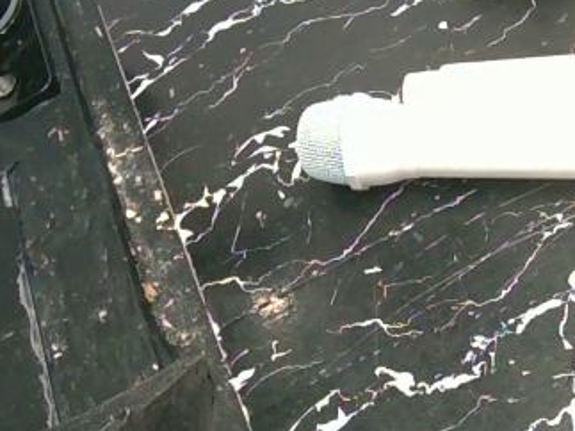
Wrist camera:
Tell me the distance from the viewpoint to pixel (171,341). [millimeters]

Roughly 397 millimeters.

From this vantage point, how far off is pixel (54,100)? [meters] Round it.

Its depth is about 0.53 meters.

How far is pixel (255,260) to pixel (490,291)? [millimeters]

Around 131 millimeters.

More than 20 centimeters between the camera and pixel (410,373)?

yes

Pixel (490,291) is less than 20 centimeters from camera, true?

no

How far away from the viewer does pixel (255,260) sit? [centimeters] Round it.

The camera is 39 centimeters from pixel (255,260).

